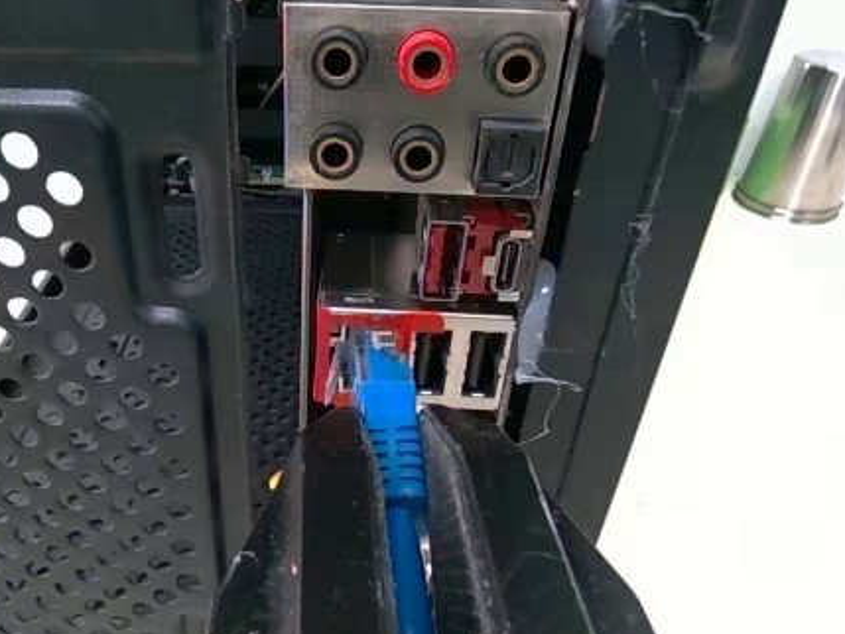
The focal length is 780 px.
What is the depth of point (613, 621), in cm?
6.3
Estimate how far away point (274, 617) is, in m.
0.063
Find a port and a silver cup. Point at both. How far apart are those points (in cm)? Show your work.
Port: at (420, 146), depth ≈ 10.6 cm
Silver cup: at (796, 174), depth ≈ 43.5 cm
Offset across the image ≈ 27.2 cm
Depth offset = 43.5 - 10.6 = 32.9 cm
Distance = √(offset across the image² + depth offset²) = √(27.2² + 32.9²) = 42.7 cm
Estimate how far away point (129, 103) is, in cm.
10.2
